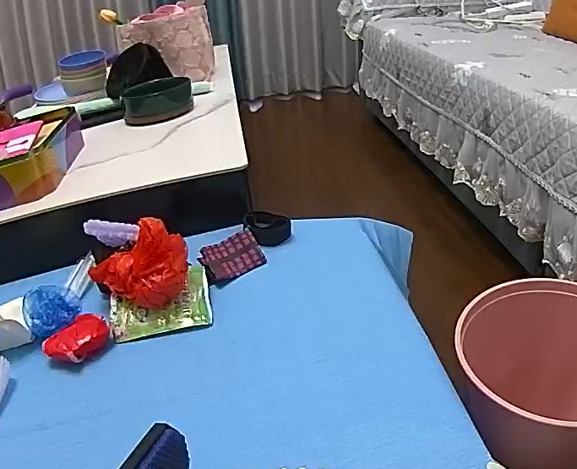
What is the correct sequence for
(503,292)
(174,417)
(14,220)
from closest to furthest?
(174,417) → (503,292) → (14,220)

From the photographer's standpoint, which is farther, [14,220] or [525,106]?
[525,106]

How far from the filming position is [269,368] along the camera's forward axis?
0.502m

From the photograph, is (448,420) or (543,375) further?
(543,375)

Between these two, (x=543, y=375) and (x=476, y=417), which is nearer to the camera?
(x=476, y=417)

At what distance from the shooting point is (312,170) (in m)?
1.710

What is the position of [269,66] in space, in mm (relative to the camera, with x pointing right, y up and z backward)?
(-114, 817, -2449)

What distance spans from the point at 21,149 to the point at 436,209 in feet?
3.454

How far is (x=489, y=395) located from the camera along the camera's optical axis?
462 mm

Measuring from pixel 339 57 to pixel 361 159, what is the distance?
3.144 ft

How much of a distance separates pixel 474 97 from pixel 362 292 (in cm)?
68.9

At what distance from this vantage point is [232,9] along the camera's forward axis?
7.455ft

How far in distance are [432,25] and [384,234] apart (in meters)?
1.173

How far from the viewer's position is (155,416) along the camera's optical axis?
0.463 metres

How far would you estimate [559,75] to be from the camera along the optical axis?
1.005 metres

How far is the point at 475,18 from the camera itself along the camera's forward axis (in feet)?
5.581

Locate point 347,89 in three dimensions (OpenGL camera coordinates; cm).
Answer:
(27.7, 73.1, -254.5)

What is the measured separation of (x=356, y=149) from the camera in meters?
1.837

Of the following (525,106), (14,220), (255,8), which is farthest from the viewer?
(255,8)

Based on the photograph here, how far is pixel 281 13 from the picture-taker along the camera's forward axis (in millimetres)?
2327

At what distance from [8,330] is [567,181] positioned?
2.812 ft

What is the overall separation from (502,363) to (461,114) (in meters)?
0.680

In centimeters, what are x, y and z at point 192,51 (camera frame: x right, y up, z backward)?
(-23.8, 42.7, -115.4)
